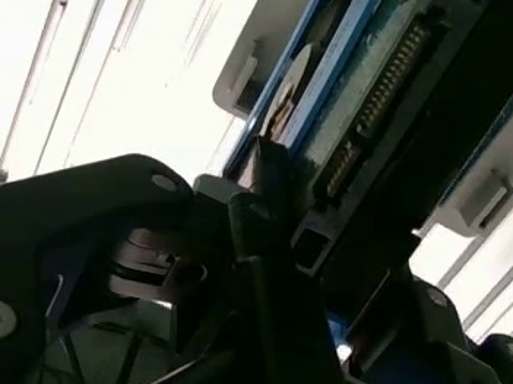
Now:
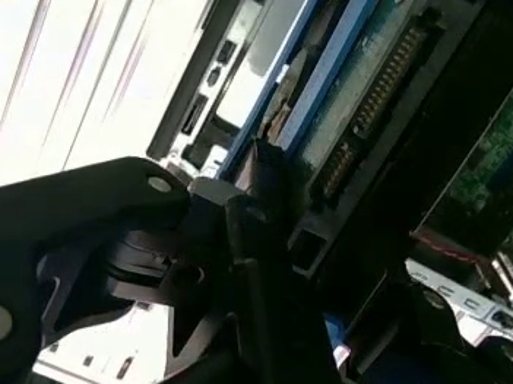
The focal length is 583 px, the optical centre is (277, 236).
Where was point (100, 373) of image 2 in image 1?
hidden
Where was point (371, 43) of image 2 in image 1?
moved
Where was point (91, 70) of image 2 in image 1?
out of view
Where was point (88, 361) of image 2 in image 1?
hidden
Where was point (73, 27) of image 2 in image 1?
out of view
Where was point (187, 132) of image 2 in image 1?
out of view
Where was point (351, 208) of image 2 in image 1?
moved
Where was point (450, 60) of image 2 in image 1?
moved
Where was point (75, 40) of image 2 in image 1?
out of view
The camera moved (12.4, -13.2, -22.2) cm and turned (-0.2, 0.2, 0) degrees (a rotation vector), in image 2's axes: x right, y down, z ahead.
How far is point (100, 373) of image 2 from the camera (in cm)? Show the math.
In image 1: hidden, so can't triangulate
Estimated depth: about 66.2 cm
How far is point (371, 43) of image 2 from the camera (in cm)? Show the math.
In image 1: it moved, so can't triangulate
Estimated depth: about 13.5 cm
